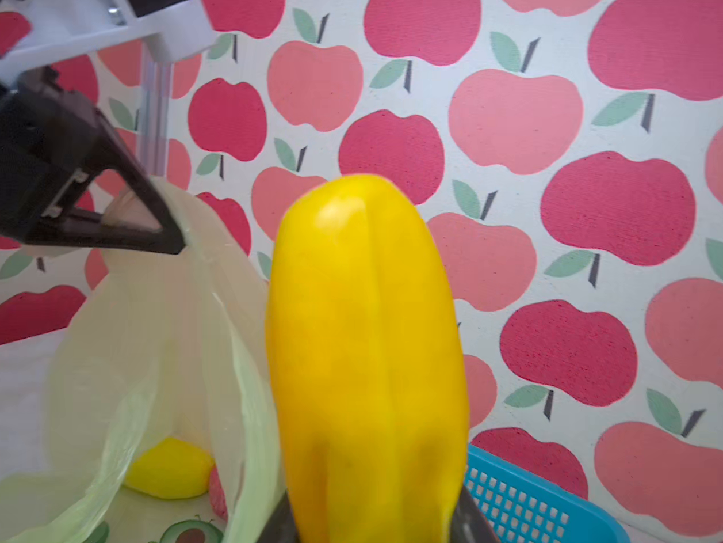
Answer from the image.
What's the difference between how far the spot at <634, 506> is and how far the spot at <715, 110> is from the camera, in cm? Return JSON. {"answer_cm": 7.3}
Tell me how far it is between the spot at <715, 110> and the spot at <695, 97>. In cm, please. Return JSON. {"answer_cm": 2.7}
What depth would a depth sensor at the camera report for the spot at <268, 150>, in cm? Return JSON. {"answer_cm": 73.1}
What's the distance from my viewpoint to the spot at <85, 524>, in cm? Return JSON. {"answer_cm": 21.4}
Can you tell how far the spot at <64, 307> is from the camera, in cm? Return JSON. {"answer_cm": 75.2}
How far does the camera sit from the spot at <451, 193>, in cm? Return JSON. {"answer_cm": 61.1}
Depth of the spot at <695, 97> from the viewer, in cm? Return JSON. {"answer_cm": 47.7}
